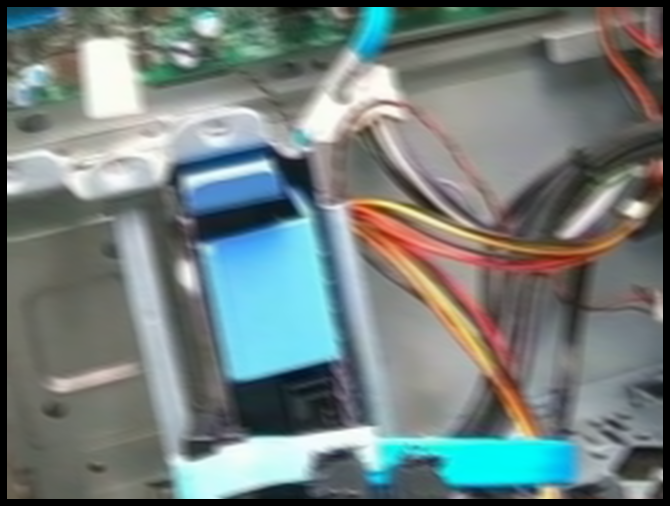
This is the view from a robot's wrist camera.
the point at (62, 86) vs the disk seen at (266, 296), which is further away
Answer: Of the point at (62, 86) and the disk seen at (266, 296), the more distant from the viewpoint is the point at (62, 86).
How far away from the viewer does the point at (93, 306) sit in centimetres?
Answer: Relative to the camera, the point at (93, 306) sits at a depth of 32.3 cm.
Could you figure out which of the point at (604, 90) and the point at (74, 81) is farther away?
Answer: When the point at (604, 90) and the point at (74, 81) are compared by camera distance, the farther is the point at (604, 90).
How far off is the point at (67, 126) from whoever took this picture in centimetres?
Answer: The image puts the point at (67, 126) at a depth of 30.5 cm.
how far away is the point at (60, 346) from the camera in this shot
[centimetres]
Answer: The image puts the point at (60, 346) at a depth of 32.3 cm.
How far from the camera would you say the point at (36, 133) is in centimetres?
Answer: In camera coordinates, the point at (36, 133) has a depth of 30.4 cm.
